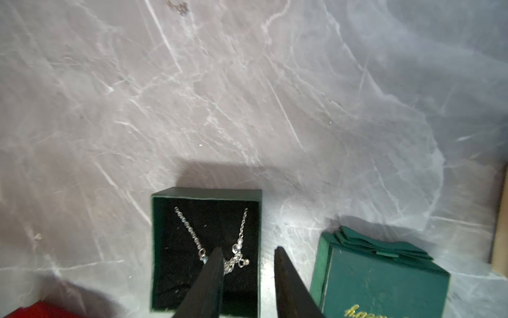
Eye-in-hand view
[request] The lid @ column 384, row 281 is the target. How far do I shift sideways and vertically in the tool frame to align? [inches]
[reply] Shift 3.9 inches right and 1.9 inches down.
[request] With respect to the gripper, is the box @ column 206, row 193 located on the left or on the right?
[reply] Left, no doubt.
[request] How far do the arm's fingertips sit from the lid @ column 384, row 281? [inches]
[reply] The lid @ column 384, row 281 is 4.4 inches away.
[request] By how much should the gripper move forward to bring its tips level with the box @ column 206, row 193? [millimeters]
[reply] Something like 56 millimeters.
